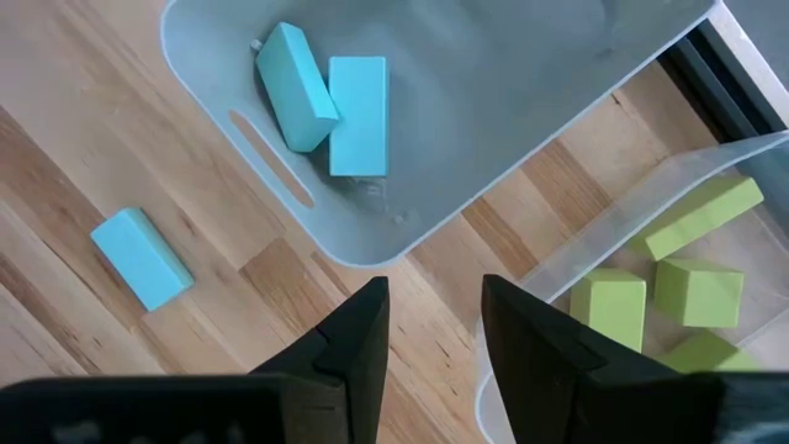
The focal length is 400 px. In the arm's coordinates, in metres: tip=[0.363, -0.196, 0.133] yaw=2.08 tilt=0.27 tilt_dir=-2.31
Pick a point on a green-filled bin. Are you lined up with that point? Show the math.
Green-filled bin: pixel (736, 158)
Spot straight below the gripper: (438, 230)
Gap right in the image: about 0.128 m
Gap up in the image: about 0.041 m
Image right, in the arm's axes = (cos(yaw), sin(yaw)) = (cos(2.08), sin(2.08)) = (-0.487, 0.873)
Image up, in the arm's axes = (-sin(yaw), cos(yaw)) = (-0.873, -0.487)
Move = gap right * image right + gap up * image up = 0.128 * (-0.487, 0.873) + 0.041 * (-0.873, -0.487) = (-0.098, 0.092) m
New position = tip + move = (0.363, -0.196) + (-0.098, 0.092) = (0.265, -0.104) m
Distance to move = sqrt((-0.098)^2 + 0.092^2) = 0.134 m
Lined up (within 0.02 m)? 0.134 >= 0.02, so no
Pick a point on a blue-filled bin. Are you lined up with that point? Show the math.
Blue-filled bin: pixel (518, 74)
Spot straight below the gripper: (438, 230)
Gap right in the image: about 0.044 m
Gap up in the image: about 0.091 m
Image right, in the arm's axes = (cos(yaw), sin(yaw)) = (cos(2.08), sin(2.08)) = (-0.487, 0.873)
Image up, in the arm's axes = (-sin(yaw), cos(yaw)) = (-0.873, -0.487)
Move = gap right * image right + gap up * image up = 0.044 * (-0.487, 0.873) + 0.091 * (-0.873, -0.487) = (-0.101, -0.006) m
New position = tip + move = (0.363, -0.196) + (-0.101, -0.006) = (0.262, -0.202) m
Distance to move = sqrt((-0.101)^2 + (-0.006)^2) = 0.101 m
Lined up (within 0.02 m)? 0.101 >= 0.02, so no
